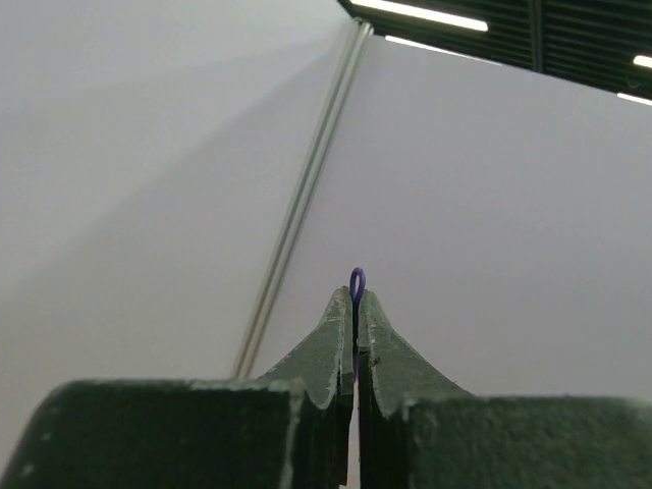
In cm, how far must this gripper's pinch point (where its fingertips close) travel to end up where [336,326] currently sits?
4.2

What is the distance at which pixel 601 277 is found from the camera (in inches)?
26.29

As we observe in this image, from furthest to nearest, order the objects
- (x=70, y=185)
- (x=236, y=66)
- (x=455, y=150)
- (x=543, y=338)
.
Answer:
(x=455, y=150) > (x=543, y=338) > (x=236, y=66) > (x=70, y=185)

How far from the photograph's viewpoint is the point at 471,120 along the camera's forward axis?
2.482 feet

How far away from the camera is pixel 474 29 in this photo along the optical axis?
206.9 centimetres

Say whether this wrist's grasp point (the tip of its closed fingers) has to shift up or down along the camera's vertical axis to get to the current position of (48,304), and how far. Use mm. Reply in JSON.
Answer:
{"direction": "down", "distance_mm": 49}

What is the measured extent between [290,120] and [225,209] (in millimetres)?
198

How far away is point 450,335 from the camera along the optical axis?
76.4cm

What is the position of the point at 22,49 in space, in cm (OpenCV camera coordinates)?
(-26.8, -17.3, 41.1)

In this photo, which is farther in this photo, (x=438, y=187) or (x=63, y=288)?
(x=438, y=187)

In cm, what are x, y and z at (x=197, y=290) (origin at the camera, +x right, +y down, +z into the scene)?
(-20.8, 7.6, 73.3)

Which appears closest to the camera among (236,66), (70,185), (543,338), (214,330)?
(70,185)

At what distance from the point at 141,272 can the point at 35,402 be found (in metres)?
0.194

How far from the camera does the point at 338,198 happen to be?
2.806ft

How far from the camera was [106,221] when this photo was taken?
1.780 ft

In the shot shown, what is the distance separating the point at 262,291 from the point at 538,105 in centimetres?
61.4

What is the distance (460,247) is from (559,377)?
26.8 cm

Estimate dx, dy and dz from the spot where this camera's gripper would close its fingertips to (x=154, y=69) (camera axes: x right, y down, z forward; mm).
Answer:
(-208, -221, 376)

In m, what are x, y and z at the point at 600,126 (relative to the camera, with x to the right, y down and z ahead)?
(0.442, -0.190, 0.673)

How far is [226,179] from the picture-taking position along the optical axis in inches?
27.42

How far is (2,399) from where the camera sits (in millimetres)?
514

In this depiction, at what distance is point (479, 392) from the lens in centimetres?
74.2

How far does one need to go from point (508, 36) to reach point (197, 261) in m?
1.959

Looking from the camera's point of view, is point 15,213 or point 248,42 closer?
point 15,213

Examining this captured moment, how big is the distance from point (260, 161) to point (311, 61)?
0.643 ft

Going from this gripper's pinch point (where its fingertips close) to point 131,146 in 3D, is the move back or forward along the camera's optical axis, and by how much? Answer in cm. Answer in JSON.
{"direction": "forward", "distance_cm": 39.0}

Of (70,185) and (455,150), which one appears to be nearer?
(70,185)
